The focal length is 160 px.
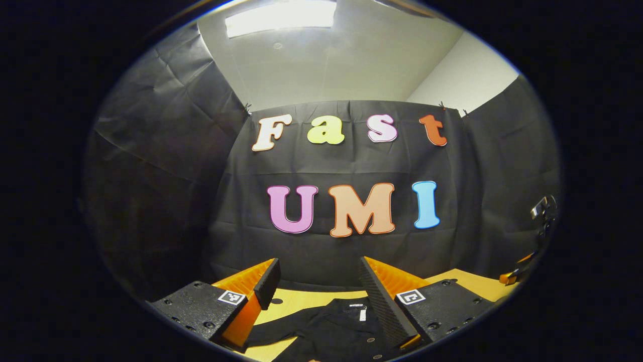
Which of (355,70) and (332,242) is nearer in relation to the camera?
(332,242)

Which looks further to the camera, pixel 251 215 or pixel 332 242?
pixel 251 215

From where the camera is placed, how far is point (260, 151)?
104.0cm

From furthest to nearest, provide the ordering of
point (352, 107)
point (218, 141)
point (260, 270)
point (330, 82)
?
1. point (330, 82)
2. point (352, 107)
3. point (218, 141)
4. point (260, 270)

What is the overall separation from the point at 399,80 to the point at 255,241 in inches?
102.63

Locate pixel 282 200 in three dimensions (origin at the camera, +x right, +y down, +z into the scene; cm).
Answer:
(-22.1, 11.6, 89.2)

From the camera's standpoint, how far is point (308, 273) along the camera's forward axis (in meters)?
0.737

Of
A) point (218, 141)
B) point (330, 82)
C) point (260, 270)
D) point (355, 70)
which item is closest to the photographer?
point (260, 270)

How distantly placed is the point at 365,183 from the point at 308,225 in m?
0.392

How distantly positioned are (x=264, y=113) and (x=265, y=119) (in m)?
0.099

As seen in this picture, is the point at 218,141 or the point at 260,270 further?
the point at 218,141

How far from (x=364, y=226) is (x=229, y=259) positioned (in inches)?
33.55

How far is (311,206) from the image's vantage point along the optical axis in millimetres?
842

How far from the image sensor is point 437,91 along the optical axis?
3.999 feet

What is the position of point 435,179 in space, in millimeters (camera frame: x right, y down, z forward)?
(630, -21, 713)

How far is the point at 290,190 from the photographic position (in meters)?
0.899

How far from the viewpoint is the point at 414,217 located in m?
0.703

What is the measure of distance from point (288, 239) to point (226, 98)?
108.0cm

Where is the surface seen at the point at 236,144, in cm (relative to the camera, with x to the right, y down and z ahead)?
(-64.3, -33.4, 106.6)

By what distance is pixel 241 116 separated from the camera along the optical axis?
1.071 m

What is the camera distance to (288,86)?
6.678ft

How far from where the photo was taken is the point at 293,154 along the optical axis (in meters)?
0.975

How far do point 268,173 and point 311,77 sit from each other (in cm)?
188.8
